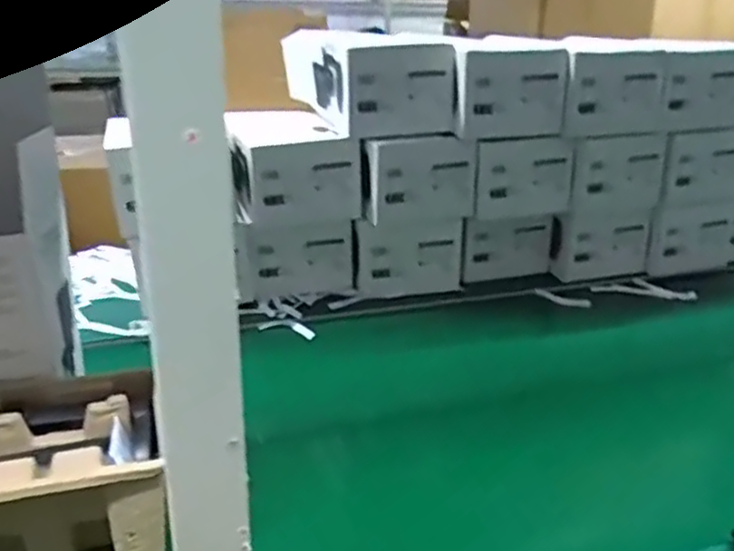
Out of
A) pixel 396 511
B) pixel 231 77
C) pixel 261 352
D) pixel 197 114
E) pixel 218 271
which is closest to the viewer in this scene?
pixel 197 114

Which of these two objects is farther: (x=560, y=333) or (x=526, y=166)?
(x=560, y=333)

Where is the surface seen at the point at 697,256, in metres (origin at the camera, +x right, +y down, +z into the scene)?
(0.531, -0.030, 1.099)

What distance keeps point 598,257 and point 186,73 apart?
903 millimetres

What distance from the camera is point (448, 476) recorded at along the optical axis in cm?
107.4

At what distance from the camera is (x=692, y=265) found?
43.61 inches

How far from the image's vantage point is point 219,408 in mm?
325

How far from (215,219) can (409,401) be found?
0.799m

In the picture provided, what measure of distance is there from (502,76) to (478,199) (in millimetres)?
170

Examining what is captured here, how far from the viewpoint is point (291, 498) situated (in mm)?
989

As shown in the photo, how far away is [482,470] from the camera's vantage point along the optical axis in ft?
3.568

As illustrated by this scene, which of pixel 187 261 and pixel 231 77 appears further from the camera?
pixel 231 77

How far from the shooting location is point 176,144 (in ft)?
0.909

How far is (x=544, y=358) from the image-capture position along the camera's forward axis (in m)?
1.112

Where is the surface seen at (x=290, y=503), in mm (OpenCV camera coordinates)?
(-110, 328, 986)

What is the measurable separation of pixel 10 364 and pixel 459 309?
0.635 metres

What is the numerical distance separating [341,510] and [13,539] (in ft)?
1.913

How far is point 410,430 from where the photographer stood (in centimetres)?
105.7

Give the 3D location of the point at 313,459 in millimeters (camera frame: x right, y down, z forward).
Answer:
(-80, 272, 1013)

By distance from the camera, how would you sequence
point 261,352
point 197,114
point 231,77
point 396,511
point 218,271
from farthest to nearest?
1. point 231,77
2. point 396,511
3. point 261,352
4. point 218,271
5. point 197,114

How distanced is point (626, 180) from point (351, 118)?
44.2cm

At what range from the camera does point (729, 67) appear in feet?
3.285

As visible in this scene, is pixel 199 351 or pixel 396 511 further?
pixel 396 511
